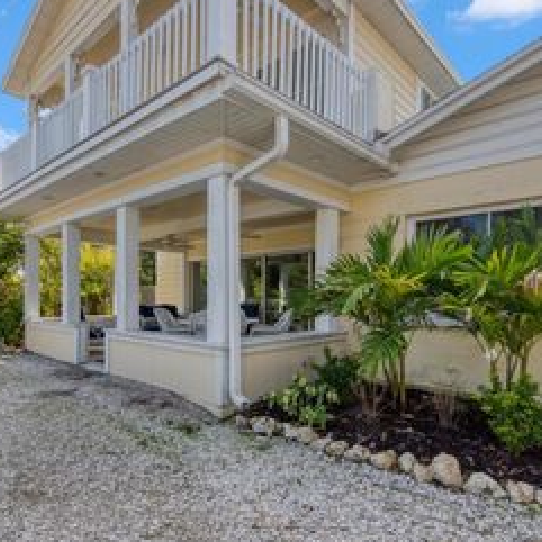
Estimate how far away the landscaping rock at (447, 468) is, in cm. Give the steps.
Edge pixels: (445, 452), (445, 487)
Real size ≈ 27.8 cm
Size in pixels = 487 - 452 = 35 px
Focal length ≈ 450 px
Depth = focal length * real size / size in pixels = 450 * 27.8 / 35 = 357.4 cm
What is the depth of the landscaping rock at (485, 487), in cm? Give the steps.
Edge pixels: (463, 485), (506, 494)
Real size ≈ 34.8 cm
Size in pixels = sqrt((506 - 463)^2 + (494 - 485)^2) = 44 px
Depth = focal length * real size / size in pixels = 450 * 34.8 / 44 = 355.9 cm
